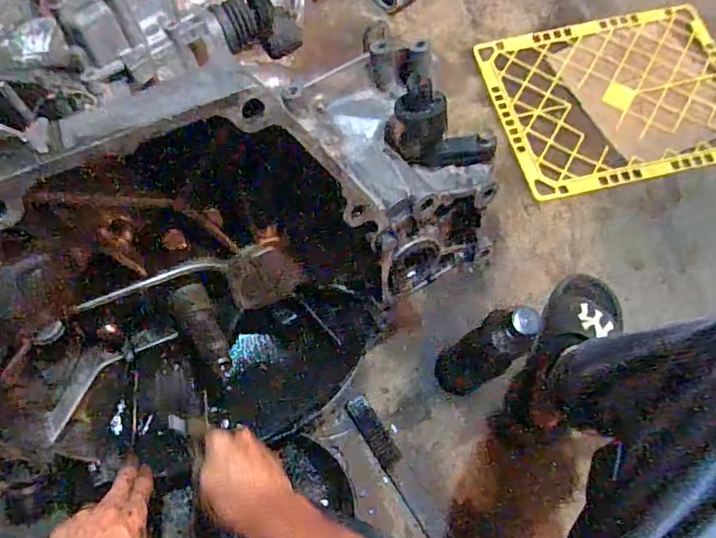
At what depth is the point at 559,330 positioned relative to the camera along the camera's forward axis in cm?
76.7

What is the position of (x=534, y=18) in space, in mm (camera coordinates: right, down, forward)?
(310, -442, 1013)

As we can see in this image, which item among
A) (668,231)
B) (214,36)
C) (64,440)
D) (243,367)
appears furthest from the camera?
(668,231)

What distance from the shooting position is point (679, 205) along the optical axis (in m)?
0.931

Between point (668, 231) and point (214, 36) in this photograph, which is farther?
point (668, 231)

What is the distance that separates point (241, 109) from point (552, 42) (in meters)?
0.870

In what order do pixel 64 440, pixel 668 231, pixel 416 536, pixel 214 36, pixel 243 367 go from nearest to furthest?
pixel 64 440 → pixel 214 36 → pixel 243 367 → pixel 416 536 → pixel 668 231

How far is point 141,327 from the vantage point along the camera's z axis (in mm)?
487

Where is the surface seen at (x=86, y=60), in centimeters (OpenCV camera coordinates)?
(-21.9, -16.4, 41.9)

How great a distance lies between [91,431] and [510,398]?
525 millimetres

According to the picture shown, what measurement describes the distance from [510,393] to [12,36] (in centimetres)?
95.6

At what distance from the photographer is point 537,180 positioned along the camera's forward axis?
0.891 metres

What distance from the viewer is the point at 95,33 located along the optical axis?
405mm

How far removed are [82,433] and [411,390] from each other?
1.448 ft

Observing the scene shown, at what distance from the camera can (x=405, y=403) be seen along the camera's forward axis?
2.411 feet

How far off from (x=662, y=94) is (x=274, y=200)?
80.0cm

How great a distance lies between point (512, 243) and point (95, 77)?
0.625 meters

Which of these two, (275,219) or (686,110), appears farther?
(686,110)

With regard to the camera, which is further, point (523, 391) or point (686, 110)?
point (686, 110)

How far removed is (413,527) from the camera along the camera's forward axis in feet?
2.218

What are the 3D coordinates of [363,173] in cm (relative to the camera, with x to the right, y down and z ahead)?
(0.2, -7.5, 44.0)

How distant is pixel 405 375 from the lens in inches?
29.45

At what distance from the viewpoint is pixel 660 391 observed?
0.420 m
